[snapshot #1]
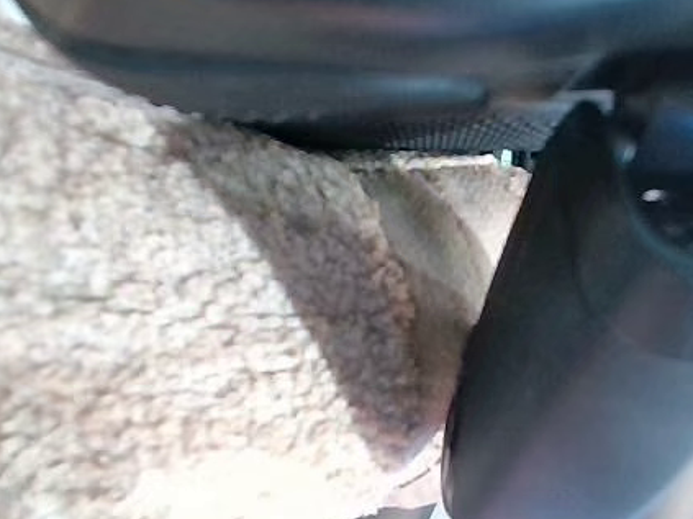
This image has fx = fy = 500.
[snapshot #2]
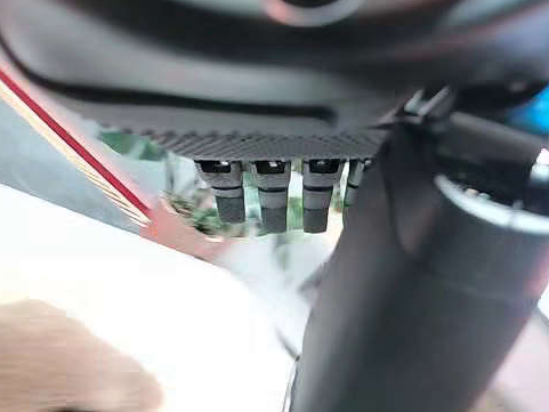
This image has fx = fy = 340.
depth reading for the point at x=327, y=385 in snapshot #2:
7.2 centimetres
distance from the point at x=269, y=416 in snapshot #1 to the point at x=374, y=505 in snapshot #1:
2.8 centimetres
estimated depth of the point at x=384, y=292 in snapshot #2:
5.8 centimetres
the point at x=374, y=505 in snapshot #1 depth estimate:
8.3 centimetres
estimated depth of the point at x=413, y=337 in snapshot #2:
5.8 centimetres
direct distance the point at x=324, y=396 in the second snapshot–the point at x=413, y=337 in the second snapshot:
2.9 centimetres
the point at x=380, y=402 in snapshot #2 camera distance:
6.7 centimetres
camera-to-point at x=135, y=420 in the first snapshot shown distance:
7.0 centimetres
